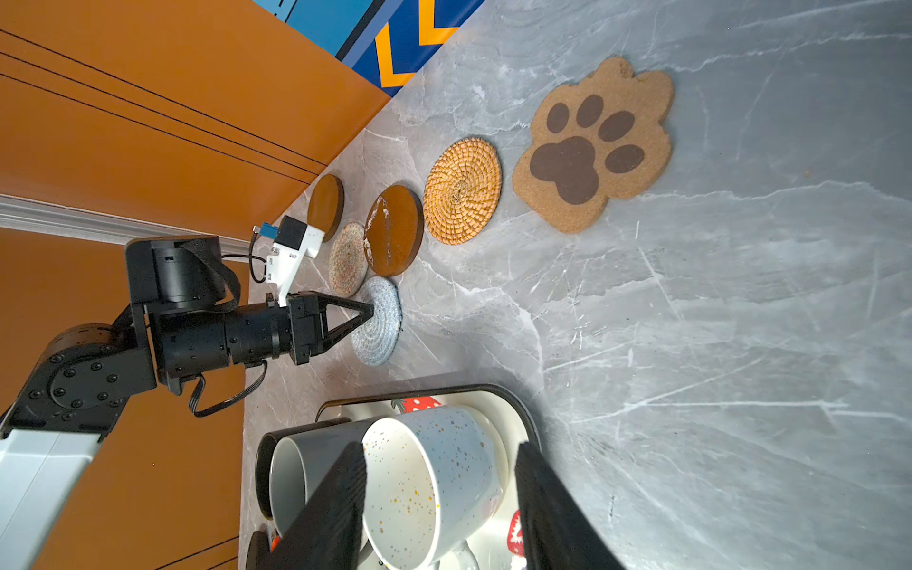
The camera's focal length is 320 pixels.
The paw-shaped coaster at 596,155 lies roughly 236 mm from the fingertips.
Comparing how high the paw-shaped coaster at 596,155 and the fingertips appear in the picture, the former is higher.
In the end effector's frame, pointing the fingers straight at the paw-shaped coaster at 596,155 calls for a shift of 120 mm right and 54 mm up.
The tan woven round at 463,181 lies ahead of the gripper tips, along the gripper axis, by 283 mm.
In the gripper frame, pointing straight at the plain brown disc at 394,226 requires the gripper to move down.
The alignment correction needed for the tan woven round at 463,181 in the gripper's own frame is 24 mm right and 19 mm up.
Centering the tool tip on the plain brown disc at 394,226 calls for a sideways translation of 59 mm left.
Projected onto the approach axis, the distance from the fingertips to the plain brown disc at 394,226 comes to 323 mm.
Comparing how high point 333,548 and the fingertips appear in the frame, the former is lower.
